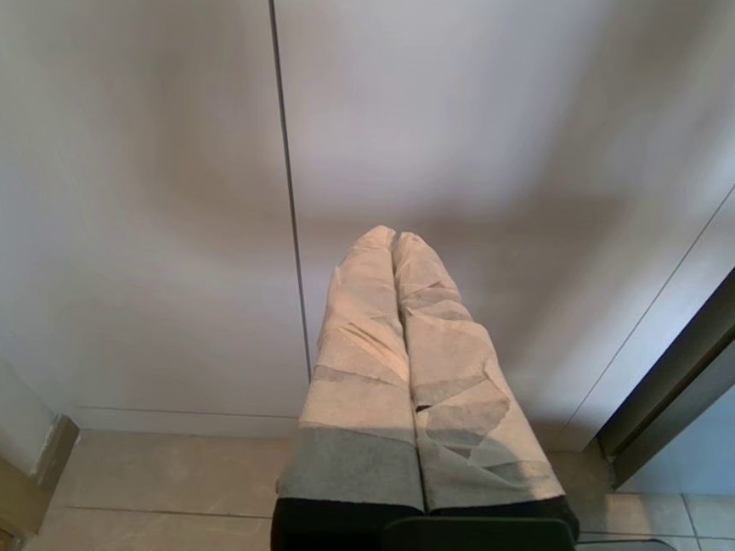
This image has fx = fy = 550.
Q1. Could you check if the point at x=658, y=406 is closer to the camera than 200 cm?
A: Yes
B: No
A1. A

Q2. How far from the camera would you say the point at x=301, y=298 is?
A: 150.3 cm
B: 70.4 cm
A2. B

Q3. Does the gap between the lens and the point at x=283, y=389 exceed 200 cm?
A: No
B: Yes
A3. A

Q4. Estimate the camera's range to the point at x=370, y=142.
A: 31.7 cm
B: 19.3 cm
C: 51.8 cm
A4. C

